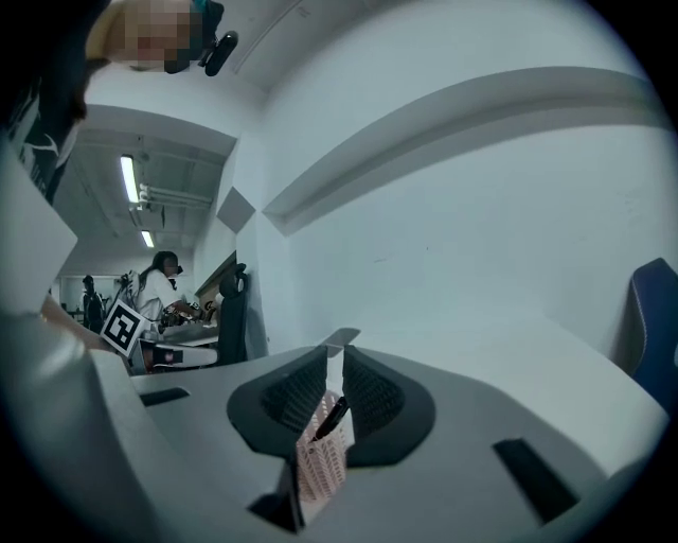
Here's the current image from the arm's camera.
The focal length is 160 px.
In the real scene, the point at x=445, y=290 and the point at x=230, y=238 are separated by 1.80 m, point to point.
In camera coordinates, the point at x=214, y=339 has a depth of 0.94 m.
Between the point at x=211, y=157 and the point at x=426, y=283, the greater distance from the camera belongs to the point at x=211, y=157.
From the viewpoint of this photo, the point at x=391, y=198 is 0.57 m away.
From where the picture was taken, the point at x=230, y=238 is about 1.44 m away.
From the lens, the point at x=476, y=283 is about 0.40 m away.
